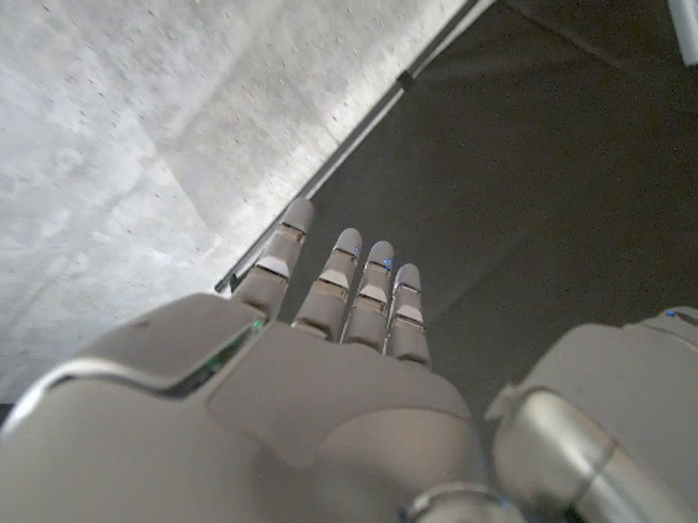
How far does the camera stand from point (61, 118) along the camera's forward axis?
0.56 meters

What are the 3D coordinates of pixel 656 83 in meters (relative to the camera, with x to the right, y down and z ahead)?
(0.371, -0.199, 0.355)

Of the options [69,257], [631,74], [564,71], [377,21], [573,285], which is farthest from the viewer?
[69,257]

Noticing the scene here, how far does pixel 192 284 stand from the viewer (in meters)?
0.87

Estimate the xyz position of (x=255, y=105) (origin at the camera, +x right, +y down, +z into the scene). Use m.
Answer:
(-0.170, -0.269, 0.639)

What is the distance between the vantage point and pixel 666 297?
0.916 ft

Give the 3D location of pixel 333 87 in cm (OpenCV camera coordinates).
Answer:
(-2.6, -32.0, 66.6)

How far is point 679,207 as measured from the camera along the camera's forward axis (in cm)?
29.8

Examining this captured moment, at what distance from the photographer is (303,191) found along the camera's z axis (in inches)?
28.95

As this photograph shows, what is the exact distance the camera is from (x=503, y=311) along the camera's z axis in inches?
14.54

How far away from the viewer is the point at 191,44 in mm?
550

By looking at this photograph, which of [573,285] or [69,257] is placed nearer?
[573,285]

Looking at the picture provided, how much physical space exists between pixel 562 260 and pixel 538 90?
252mm

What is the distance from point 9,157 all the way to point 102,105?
0.16m

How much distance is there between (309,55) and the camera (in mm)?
613

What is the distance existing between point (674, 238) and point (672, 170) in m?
0.08

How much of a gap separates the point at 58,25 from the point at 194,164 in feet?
0.77

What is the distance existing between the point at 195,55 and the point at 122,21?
0.297 feet

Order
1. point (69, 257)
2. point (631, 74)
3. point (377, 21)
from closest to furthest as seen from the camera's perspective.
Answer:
point (631, 74), point (377, 21), point (69, 257)

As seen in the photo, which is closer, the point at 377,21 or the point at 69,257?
the point at 377,21

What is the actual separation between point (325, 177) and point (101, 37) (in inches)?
14.81

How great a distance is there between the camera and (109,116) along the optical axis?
1.886ft

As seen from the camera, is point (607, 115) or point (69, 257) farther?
point (69, 257)
